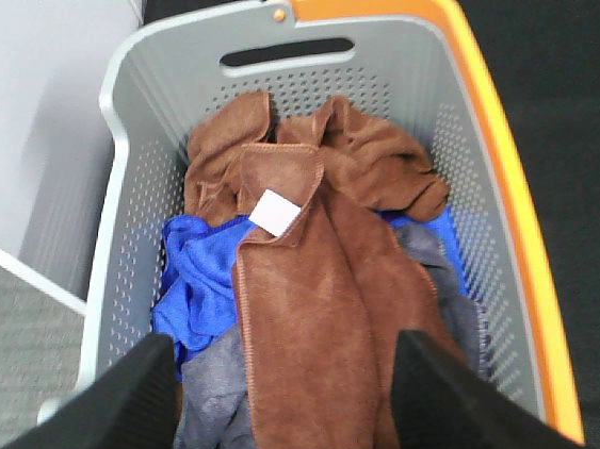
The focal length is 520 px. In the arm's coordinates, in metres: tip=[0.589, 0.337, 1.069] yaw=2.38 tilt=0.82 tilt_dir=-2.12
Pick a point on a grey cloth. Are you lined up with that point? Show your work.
Grey cloth: pixel (214, 414)
Spot straight below the gripper: (354, 434)
Offset right in the picture ≈ -0.101 m
Offset up in the picture ≈ 0.016 m
Picture right, in the arm's axes = (cos(yaw), sin(yaw)) = (cos(2.38), sin(2.38)) = (-0.724, 0.690)
Picture up, in the arm's axes = (-sin(yaw), cos(yaw)) = (-0.690, -0.724)
Move = offset right × picture right + offset up × picture up = -0.101 × (-0.724, 0.690) + 0.016 × (-0.690, -0.724) = (0.062, -0.081) m
New position = tip + move = (0.589, 0.337) + (0.062, -0.081) = (0.651, 0.256) m
Distance to move = √(0.062² + (-0.081)²) = 0.102 m
Lined up (within 0.02 m)? 0.102 ≥ 0.02, so no
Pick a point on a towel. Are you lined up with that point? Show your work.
Towel: pixel (315, 342)
Spot straight below the gripper: (354, 434)
Offset right in the picture ≈ -0.025 m
Offset up in the picture ≈ 0.061 m
Picture right, in the arm's axes = (cos(yaw), sin(yaw)) = (cos(2.38), sin(2.38)) = (-0.724, 0.690)
Picture up, in the arm's axes = (-sin(yaw), cos(yaw)) = (-0.690, -0.724)
Move = offset right × picture right + offset up × picture up = -0.025 × (-0.724, 0.690) + 0.061 × (-0.690, -0.724) = (-0.024, -0.061) m
New position = tip + move = (0.589, 0.337) + (-0.024, -0.061) = (0.565, 0.276) m
Distance to move = √((-0.024)² + (-0.061)²) = 0.066 m
Lined up (within 0.02 m)? 0.066 ≥ 0.02, so no
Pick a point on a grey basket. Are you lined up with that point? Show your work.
Grey basket: pixel (135, 139)
Spot straight below the gripper: (354, 434)
Offset right in the picture ≈ -0.158 m
Offset up in the picture ≈ 0.217 m
Picture right, in the arm's axes = (cos(yaw), sin(yaw)) = (cos(2.38), sin(2.38)) = (-0.724, 0.690)
Picture up, in the arm's axes = (-sin(yaw), cos(yaw)) = (-0.690, -0.724)
Move = offset right × picture right + offset up × picture up = -0.158 × (-0.724, 0.690) + 0.217 × (-0.690, -0.724) = (-0.035, -0.266) m
New position = tip + move = (0.589, 0.337) + (-0.035, -0.266) = (0.554, 0.071) m
Distance to move = √((-0.035)² + (-0.266)²) = 0.268 m
Lined up (within 0.02 m)? 0.268 ≥ 0.02, so no
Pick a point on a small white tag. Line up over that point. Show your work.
Small white tag: pixel (275, 210)
Spot straight below the gripper: (354, 434)
Offset right in the picture ≈ -0.048 m
Offset up in the picture ≈ 0.150 m
Picture right, in the arm's axes = (cos(yaw), sin(yaw)) = (cos(2.38), sin(2.38)) = (-0.724, 0.690)
Picture up, in the arm's axes = (-sin(yaw), cos(yaw)) = (-0.690, -0.724)
Move = offset right × picture right + offset up × picture up = -0.048 × (-0.724, 0.690) + 0.150 × (-0.690, -0.724) = (-0.069, -0.142) m
New position = tip + move = (0.589, 0.337) + (-0.069, -0.142) = (0.520, 0.195) m
Distance to move = √((-0.069)² + (-0.142)²) = 0.158 m
Lined up before moving (within 0.02 m)? 0.158 ≥ 0.02, so no
